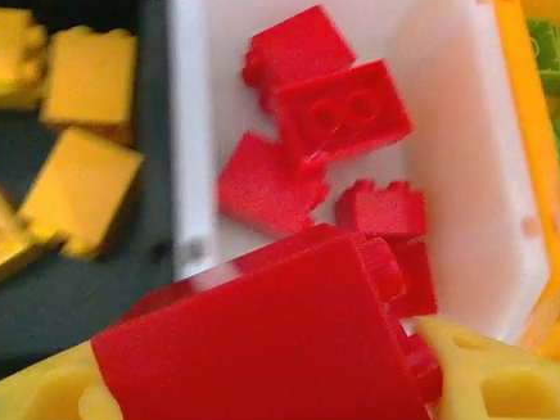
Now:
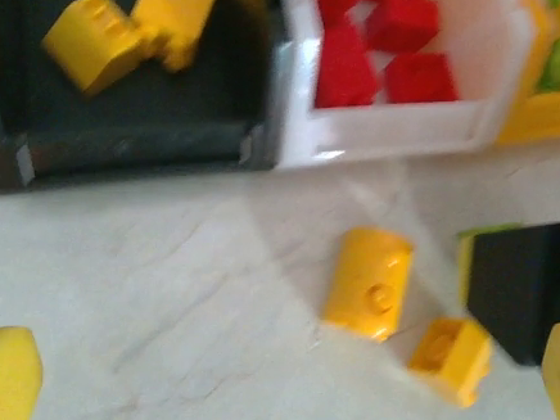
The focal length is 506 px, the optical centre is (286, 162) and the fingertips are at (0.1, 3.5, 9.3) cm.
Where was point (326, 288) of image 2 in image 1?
out of view
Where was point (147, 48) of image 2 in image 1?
[43, 245]
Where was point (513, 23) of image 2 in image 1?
[517, 259]
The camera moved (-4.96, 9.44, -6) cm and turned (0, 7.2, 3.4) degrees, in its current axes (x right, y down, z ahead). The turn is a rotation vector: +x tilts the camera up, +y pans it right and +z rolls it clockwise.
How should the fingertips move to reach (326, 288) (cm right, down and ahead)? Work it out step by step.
In image 1: out of view, so can't triangulate
Depth ≈ 25.6 cm
Right of the camera = (x - centre x) * depth / focal length = (326 - 286) * 25.6 / 506 = 2.0 cm
Down from the camera = (y - centre y) * depth / focal length = (288 - 162) * 25.6 / 506 = 6.4 cm
Offset = (right, down, depth) - fingertips = (2.0, 6.4, 25.6) - (0.1, 3.5, 9.3) = (1.9, 2.9, 16.3) cm
Would the fingertips close on that exact spot? no
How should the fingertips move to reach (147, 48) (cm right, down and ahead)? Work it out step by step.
In image 1: (43, 245)
Lens distortion: small
Without the rotation = (43, 245) rotated by (0, -7.2, -3.4) degrees = (-35, 268)
Parallax in y = 268 - 48 = 220 px
Pixels from centre = 268 - 162 = 106 px
Depth = (focal length * move down - pixels from centre * move ahead) / parallax = (506 * 9.44 - 106 * (-6)) / 220 = (4776.64 - (-636)) / 220 = 5412.64 / 220 = 24.6 cm
Right of the camera = (x - centre x) * depth / focal length = (147 - 286) * 24.6 / 506 = -6.8 cm
Down from the camera = (y - centre y) * depth / focal length = (48 - 162) * 24.6 / 506 = -5.5 cm
Offset = (right, down, depth) - fingertips = (-6.8, -5.5, 24.6) - (0.1, 3.5, 9.3) = (-6.9, -9.0, 15.3) cm
Would the fingertips close on that exact spot? no
